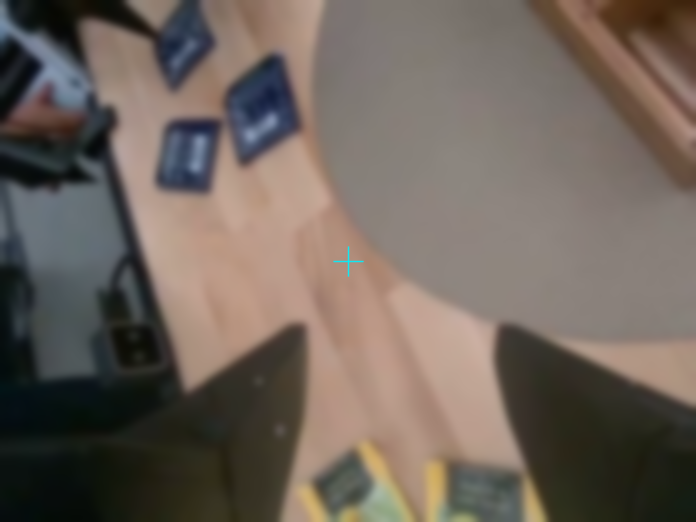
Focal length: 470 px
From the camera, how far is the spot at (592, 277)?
9.4 in

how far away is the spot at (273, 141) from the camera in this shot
14.5 in

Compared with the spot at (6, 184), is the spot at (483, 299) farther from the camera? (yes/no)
No

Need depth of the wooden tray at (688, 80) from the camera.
8.6 in

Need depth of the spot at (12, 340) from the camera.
84.5 in

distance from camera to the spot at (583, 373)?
3.0 in

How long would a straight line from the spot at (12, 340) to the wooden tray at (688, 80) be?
102.1 in

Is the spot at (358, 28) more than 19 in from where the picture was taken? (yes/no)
No

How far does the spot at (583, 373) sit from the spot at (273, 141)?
12.8 in

